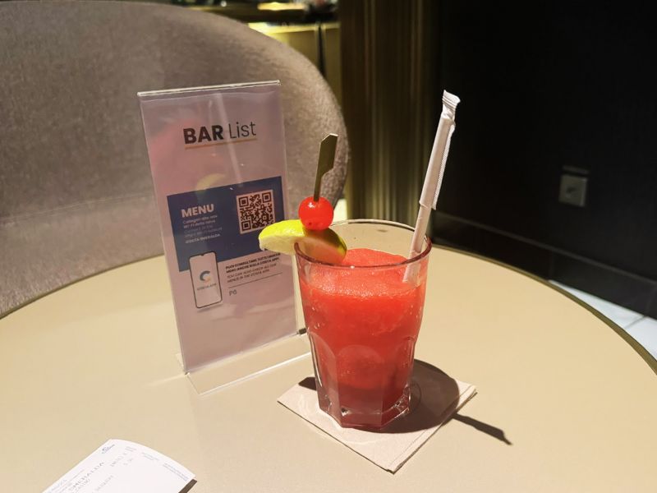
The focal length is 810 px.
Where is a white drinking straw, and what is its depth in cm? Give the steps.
Position in the image: (434, 176)
Opposite edges: (407, 279), (452, 94)
Apparent span = √((452 − 407)² + (279 − 94)²) = 190 px
Real span ≈ 11.2 cm
Depth = focal length × real span ÷ apparent span = 810 × 11.2 ÷ 190 = 47.7 cm
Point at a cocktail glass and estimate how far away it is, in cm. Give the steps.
Position in the image: (365, 323)
Opposite edges: (357, 426), (372, 221)
Apparent span = √((372 − 357)² + (426 − 221)²) = 206 px
Real span ≈ 13.6 cm
Depth = focal length × real span ÷ apparent span = 810 × 13.6 ÷ 206 = 53.5 cm
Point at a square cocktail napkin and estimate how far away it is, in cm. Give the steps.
Position in the image: (400, 430)
Opposite edges: (278, 401), (475, 393)
Apparent span = √((475 − 278)² + (401 − 393)²) = 197 px
Real span ≈ 13.3 cm
Depth = focal length × real span ÷ apparent span = 810 × 13.3 ÷ 197 = 54.7 cm
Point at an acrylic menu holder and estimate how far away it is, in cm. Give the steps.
Position in the image: (224, 226)
Opposite edges: (207, 88), (241, 379)
Apparent span = √((241 − 207)² + (379 − 88)²) = 293 px
Real span ≈ 21.7 cm
Depth = focal length × real span ÷ apparent span = 810 × 21.7 ÷ 293 = 60.0 cm
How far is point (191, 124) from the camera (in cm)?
56.6
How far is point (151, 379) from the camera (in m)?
0.596
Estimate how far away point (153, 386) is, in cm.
58.7
